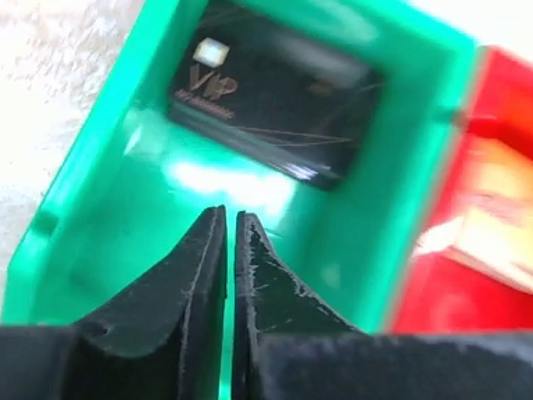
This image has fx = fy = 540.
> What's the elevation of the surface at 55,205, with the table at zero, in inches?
3.0 in
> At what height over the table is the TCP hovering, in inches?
4.2 in
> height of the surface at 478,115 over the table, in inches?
3.1 in
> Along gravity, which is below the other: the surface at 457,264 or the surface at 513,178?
The surface at 457,264
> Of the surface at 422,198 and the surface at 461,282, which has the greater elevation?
The surface at 422,198
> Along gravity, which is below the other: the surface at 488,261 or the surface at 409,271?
The surface at 488,261
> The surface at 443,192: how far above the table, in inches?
3.0 in
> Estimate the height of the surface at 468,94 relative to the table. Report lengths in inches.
3.1 in
